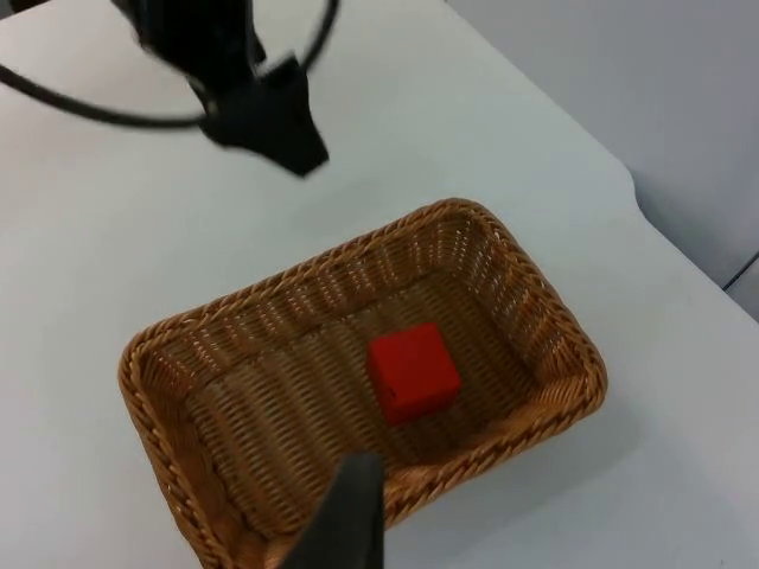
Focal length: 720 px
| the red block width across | 2.2 in. |
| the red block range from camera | 18.8 in. |
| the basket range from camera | 20.4 in. |
